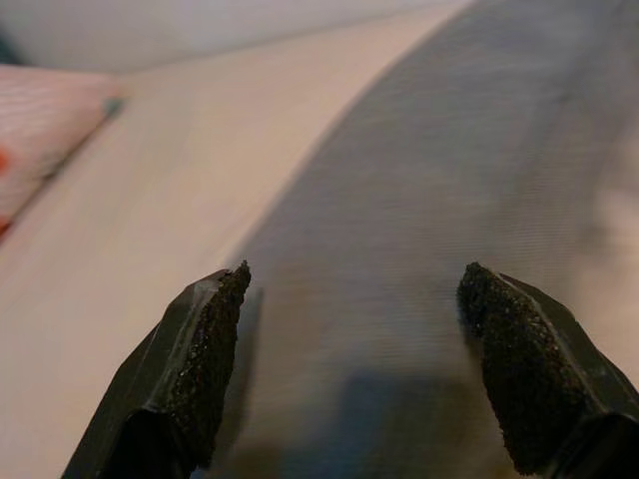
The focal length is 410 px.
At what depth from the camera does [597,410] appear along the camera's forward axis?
0.208 ft

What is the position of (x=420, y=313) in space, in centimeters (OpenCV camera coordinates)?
(2.7, 2.1, 10.8)

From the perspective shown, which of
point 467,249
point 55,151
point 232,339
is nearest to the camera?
point 232,339

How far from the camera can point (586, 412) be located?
6.4 cm

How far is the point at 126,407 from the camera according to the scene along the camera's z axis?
65 millimetres

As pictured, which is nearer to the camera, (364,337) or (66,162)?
(364,337)

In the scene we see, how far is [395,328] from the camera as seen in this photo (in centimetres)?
10.8

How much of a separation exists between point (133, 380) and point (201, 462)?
19 mm

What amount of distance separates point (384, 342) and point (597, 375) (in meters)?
0.048

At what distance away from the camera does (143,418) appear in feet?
0.214

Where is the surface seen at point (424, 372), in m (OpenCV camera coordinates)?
(0.026, 0.034, 0.098)

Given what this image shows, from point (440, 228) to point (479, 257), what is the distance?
14 millimetres

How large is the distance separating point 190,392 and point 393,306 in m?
0.059

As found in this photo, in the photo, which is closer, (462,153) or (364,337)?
(364,337)

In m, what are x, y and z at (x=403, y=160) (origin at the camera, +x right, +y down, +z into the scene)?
(0.031, -0.026, 0.145)

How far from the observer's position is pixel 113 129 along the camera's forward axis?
767 millimetres

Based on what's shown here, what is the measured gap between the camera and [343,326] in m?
0.113

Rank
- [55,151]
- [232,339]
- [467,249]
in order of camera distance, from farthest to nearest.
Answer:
1. [55,151]
2. [467,249]
3. [232,339]

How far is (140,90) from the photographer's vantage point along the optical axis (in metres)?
0.844

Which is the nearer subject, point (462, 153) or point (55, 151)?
point (462, 153)

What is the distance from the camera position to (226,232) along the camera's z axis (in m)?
0.451

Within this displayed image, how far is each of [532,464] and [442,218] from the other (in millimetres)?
69

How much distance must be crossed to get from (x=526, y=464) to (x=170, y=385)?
71mm
